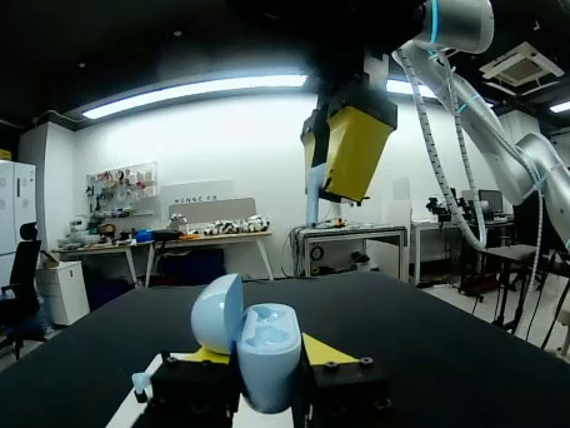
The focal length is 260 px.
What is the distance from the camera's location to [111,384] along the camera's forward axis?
20.0 centimetres

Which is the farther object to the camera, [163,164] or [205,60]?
[163,164]

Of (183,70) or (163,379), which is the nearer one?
(163,379)

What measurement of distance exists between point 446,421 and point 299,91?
3545mm

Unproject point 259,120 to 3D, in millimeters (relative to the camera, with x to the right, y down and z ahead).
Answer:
(-309, -1167, 3144)

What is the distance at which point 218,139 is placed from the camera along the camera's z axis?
3.09 metres

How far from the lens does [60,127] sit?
264.9 centimetres

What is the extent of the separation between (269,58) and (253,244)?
87.34 inches

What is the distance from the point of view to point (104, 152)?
9.799 ft

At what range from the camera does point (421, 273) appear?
3134mm

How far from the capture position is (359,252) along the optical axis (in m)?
3.12

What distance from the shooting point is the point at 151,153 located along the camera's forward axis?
9.921ft

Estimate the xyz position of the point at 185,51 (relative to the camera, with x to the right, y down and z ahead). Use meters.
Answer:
(-1.158, -1.991, 2.594)

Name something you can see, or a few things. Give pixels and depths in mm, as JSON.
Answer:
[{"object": "case", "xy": [268, 363], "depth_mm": 76}]

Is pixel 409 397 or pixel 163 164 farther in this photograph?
pixel 163 164

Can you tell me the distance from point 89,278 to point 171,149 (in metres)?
1.94

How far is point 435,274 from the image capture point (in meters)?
3.09

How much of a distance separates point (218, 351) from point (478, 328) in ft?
1.23
